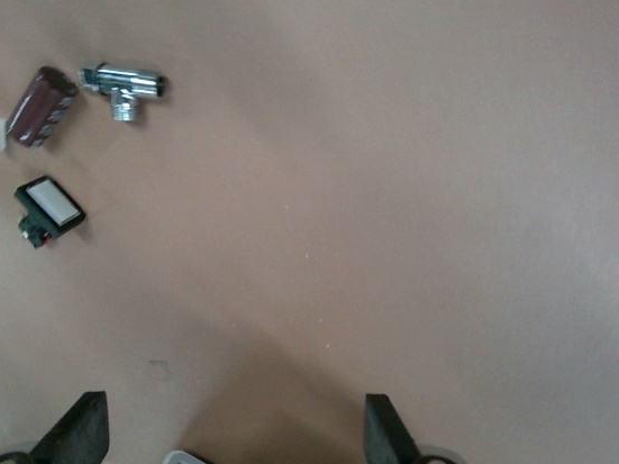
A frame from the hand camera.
- end effector tip to the small white-faced switch at pixel 49,209 distance: 11 in
- fingers to the chrome fitting at pixel 126,88 forward along the gripper's pointing direction: 6 in
- the chrome fitting at pixel 126,88 L/R of the gripper: left
- the dark red cylinder at pixel 41,105 lateral offset from jaws: left by 6 in
